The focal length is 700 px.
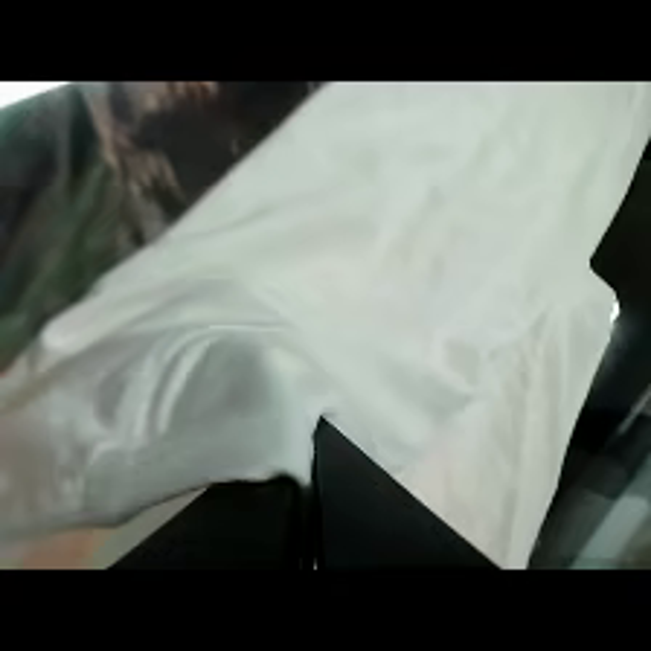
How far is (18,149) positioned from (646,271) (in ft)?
1.591

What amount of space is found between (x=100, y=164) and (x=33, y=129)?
2.6 cm

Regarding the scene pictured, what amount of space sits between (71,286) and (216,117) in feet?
0.316

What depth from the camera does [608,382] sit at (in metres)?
0.545

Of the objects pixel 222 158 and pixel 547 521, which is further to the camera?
pixel 547 521

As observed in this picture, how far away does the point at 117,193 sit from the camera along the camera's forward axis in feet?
0.898

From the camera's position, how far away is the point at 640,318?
0.565m

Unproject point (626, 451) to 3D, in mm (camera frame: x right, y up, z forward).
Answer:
(253, -91, 548)

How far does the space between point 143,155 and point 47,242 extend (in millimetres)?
53

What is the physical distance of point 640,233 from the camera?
0.539m

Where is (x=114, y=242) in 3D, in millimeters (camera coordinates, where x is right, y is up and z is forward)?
(-74, 37, 274)

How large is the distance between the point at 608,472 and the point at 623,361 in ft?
0.293

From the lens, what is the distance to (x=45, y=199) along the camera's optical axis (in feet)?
0.846

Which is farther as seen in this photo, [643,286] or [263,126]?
[643,286]

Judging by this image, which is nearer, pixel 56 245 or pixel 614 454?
pixel 56 245

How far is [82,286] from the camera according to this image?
26.6 cm

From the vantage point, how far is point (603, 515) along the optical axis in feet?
1.695

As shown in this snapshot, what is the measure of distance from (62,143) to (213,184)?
0.212 ft

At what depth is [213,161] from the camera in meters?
0.299

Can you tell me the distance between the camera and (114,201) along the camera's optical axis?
0.896ft

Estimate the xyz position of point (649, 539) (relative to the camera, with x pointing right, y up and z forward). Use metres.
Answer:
(0.276, -0.162, 0.557)
